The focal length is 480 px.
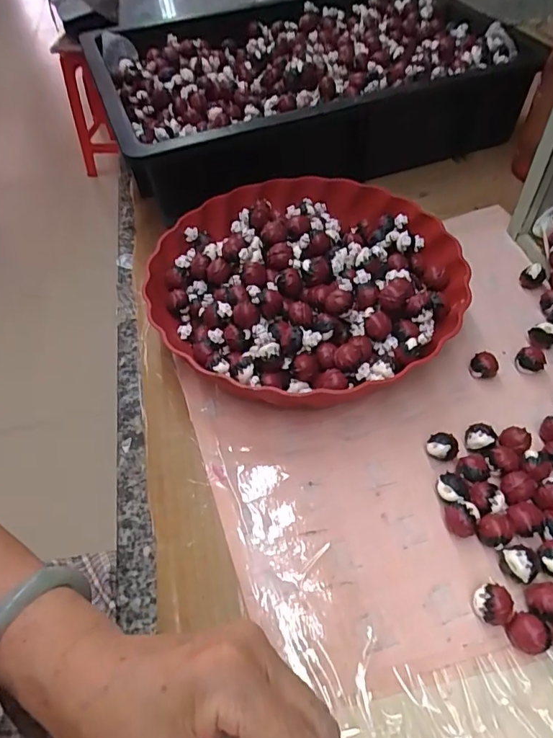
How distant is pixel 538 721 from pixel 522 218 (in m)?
0.401

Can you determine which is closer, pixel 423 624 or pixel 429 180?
pixel 423 624

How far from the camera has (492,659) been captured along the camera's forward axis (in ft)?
0.804

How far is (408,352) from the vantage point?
0.332m

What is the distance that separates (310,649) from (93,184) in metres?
2.594

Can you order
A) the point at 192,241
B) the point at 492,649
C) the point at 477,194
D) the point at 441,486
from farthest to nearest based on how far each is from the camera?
the point at 477,194 > the point at 192,241 > the point at 441,486 > the point at 492,649

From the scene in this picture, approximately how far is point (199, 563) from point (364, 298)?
22.0 centimetres

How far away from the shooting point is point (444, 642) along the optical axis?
0.251 metres

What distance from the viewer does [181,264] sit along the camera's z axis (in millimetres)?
403

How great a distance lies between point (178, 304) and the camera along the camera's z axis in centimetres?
39.0

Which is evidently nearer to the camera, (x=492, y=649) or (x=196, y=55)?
(x=492, y=649)

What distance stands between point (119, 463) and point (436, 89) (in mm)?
456

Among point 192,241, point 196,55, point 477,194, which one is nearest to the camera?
point 192,241

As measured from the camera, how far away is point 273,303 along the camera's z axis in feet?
1.179

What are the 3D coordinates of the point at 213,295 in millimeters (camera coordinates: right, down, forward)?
(-50, -58, 390)

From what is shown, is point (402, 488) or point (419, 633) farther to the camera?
point (402, 488)

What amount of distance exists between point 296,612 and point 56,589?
12.8 centimetres

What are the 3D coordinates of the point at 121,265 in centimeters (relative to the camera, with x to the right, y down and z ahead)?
(-15.5, -10.2, 49.2)

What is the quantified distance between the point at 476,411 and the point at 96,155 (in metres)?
2.386

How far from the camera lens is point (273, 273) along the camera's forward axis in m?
0.377

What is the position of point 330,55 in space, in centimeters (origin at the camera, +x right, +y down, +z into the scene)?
(6.4, -37.2, 59.4)

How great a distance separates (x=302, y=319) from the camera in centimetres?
35.2

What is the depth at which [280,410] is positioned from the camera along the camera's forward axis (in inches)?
13.82
